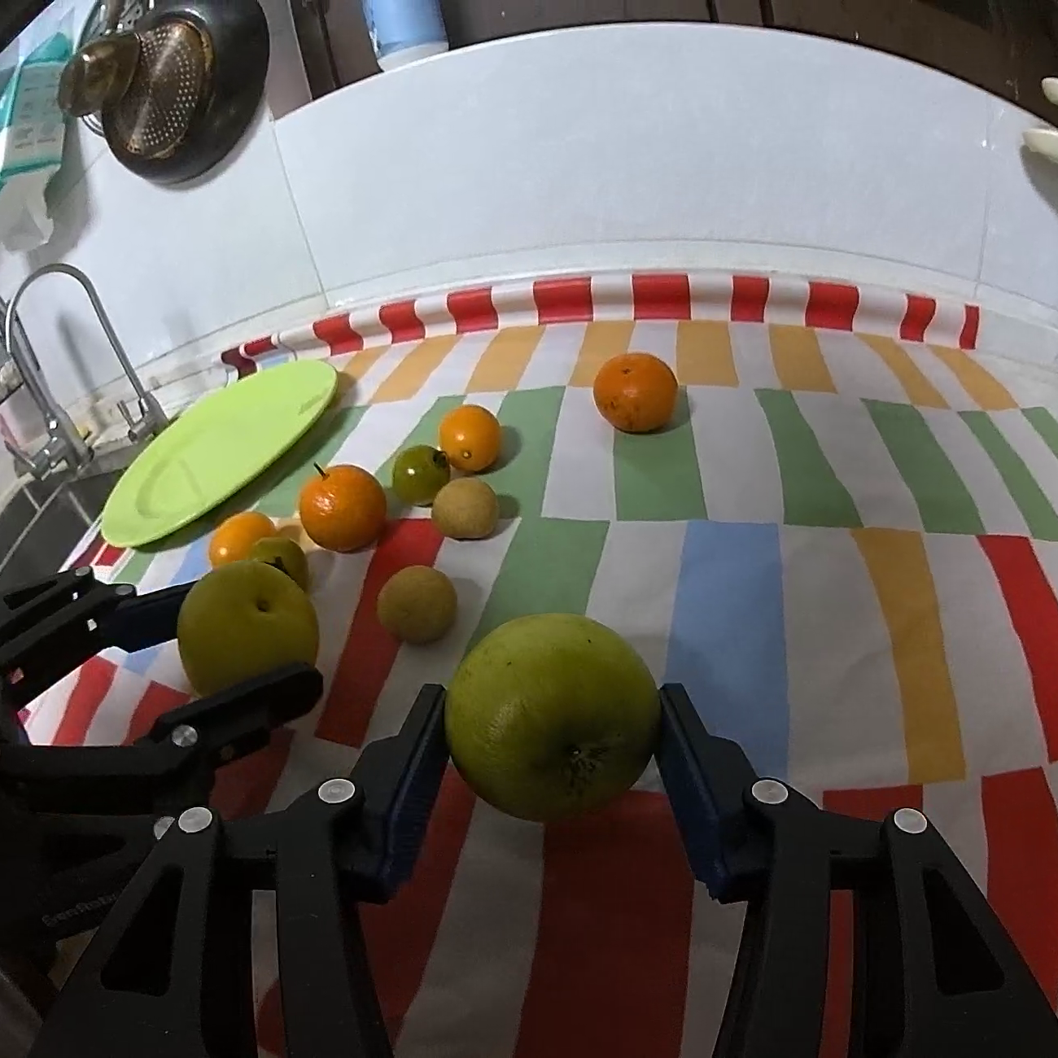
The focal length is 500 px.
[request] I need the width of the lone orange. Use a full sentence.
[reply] In reality, the lone orange is 4.2 cm wide.
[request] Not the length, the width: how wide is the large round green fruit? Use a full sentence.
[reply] The large round green fruit is roughly 4.5 cm across.
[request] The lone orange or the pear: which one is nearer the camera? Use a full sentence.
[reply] Comparing how far the lone orange and the pear are from the camera, the nearer is the pear.
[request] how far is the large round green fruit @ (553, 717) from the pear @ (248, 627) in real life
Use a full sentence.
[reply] In the real scene, the pear and the large round green fruit are separated by 9.4 cm, point to point.
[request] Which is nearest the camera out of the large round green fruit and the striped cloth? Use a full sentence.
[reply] Comparing how far the large round green fruit and the striped cloth are from the camera, the nearer is the large round green fruit.
